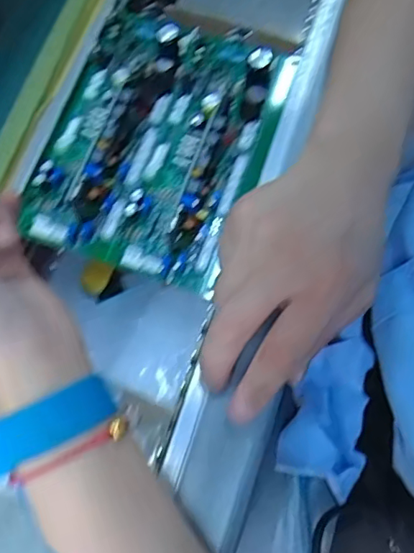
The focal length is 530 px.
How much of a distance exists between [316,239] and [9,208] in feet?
0.472

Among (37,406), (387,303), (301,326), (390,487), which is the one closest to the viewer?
(37,406)

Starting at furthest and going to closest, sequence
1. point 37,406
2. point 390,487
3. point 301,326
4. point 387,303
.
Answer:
point 390,487, point 387,303, point 301,326, point 37,406

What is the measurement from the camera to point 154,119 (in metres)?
0.348

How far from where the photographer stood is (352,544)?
40.3 cm

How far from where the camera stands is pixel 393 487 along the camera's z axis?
15.37 inches

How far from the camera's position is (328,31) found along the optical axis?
0.373m

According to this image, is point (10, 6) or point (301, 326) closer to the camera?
point (301, 326)

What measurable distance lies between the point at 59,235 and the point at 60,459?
0.155m

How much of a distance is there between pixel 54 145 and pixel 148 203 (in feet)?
0.239

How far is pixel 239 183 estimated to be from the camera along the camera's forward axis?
0.332m

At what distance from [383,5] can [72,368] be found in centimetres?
26.6

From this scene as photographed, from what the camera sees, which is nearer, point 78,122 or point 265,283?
point 265,283

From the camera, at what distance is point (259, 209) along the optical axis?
26.2cm

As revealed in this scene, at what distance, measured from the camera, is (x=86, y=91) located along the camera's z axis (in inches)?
14.03

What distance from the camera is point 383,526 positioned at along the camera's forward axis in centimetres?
38.8

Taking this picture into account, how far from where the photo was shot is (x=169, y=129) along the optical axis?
349 mm

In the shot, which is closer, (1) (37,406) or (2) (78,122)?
(1) (37,406)

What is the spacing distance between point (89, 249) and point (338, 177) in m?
0.148

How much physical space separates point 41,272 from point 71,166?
0.341 ft

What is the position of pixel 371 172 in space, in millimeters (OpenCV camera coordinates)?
(83, -52, 281)

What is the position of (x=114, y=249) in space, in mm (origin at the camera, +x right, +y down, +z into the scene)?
(-56, -16, 323)

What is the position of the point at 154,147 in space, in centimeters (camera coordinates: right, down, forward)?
(-3.4, -8.2, 34.2)
